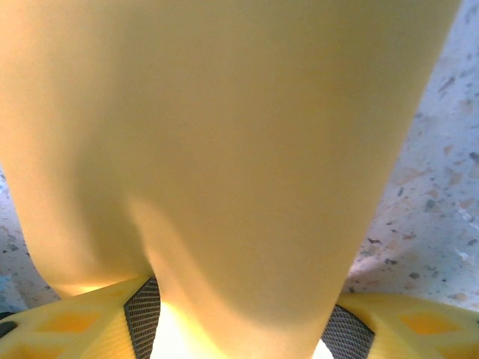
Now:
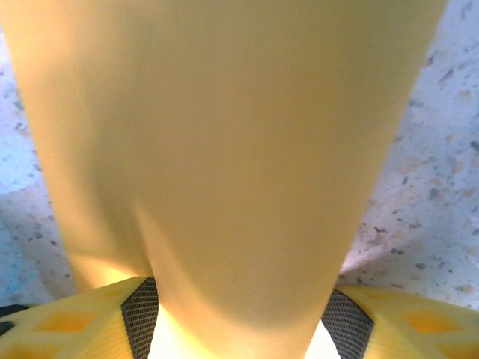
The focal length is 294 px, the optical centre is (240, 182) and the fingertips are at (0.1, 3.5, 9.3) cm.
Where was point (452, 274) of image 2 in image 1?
[446, 283]
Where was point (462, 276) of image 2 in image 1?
[455, 285]
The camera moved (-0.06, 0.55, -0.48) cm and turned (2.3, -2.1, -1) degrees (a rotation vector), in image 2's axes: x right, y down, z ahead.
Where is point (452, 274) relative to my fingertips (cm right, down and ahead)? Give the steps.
Same point in image 1: (446, 283)
Lens distortion: small
With the camera's turn undone = (446, 283) rotated by (-2.3, 2.1, 1) degrees = (464, 303)
Disparity in y = 303 - 274 = 29 px
Pixels from centre = 303 - 182 = 121 px
Depth = (focal length · move down - pixels from centre · move ahead) / disparity = (294 · 0.55 - 121 · (-0.48)) / 29 = (161.7 - (-58.08)) / 29 = 219.78 / 29 = 7.6 cm
Right of the camera = (x - centre x) · depth / focal length = (452 - 240) · 7.6 / 294 = 5.5 cm
Down from the camera = (y - centre y) · depth / focal length = (274 - 182) · 7.6 / 294 = 2.4 cm
From the fingertips = (right, down, depth) - fingertips = (5.5, 2.4, 7.6) - (0.1, 3.5, 9.3) = (5.4, -1.1, -1.7) cm
Is that point where the fingertips would close? no
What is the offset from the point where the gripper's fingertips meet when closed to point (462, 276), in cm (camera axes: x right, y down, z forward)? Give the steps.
Same point in image 1: (455, 285)
Lens distortion: small
With the camera's turn undone = (455, 285) rotated by (-2.3, 2.1, 1) degrees = (474, 306)
Disparity in y = 306 - 276 = 30 px
Pixels from centre = 306 - 182 = 124 px
Depth = (focal length · move down - pixels from centre · move ahead) / disparity = (294 · 0.55 - 124 · (-0.48)) / 30 = (161.7 - (-59.52)) / 30 = 221.22 / 30 = 7.4 cm
Right of the camera = (x - centre x) · depth / focal length = (462 - 240) · 7.4 / 294 = 5.6 cm
Down from the camera = (y - centre y) · depth / focal length = (276 - 182) · 7.4 / 294 = 2.4 cm
From the fingertips = (right, down, depth) - fingertips = (5.6, 2.4, 7.4) - (0.1, 3.5, 9.3) = (5.5, -1.1, -1.9) cm
Is that point where the fingertips would close? no
